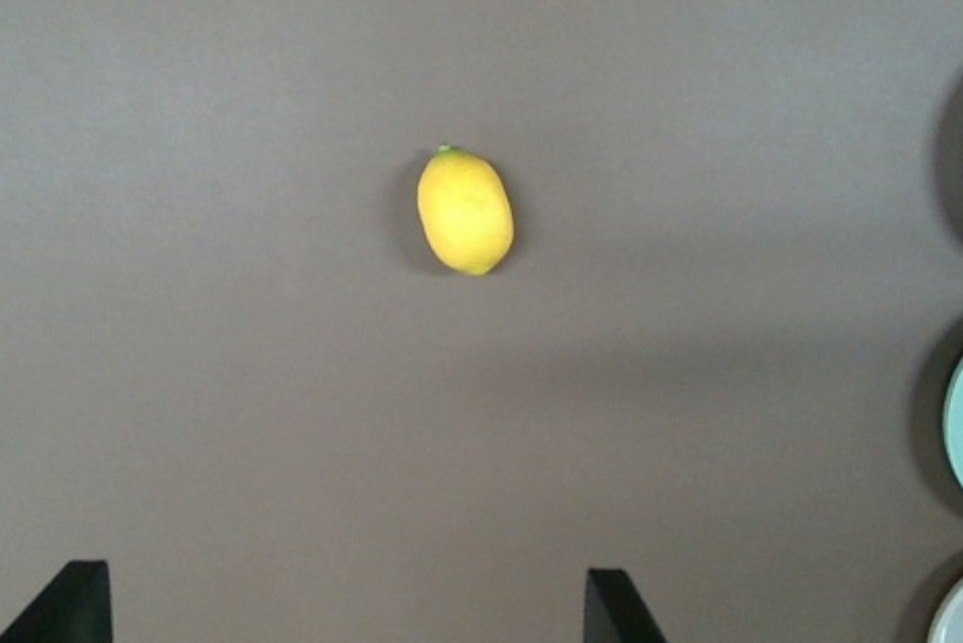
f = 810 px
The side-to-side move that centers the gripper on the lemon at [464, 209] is 5 centimetres right.
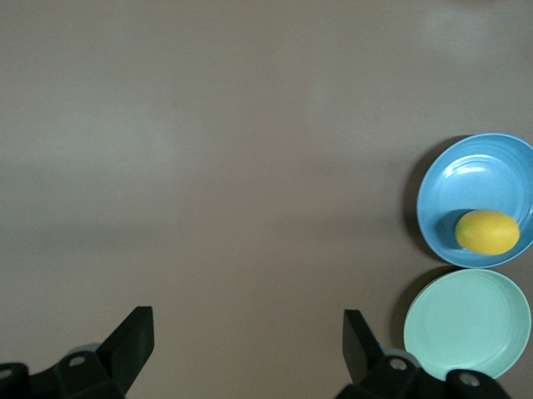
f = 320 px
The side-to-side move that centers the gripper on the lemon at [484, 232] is 30 centimetres right.
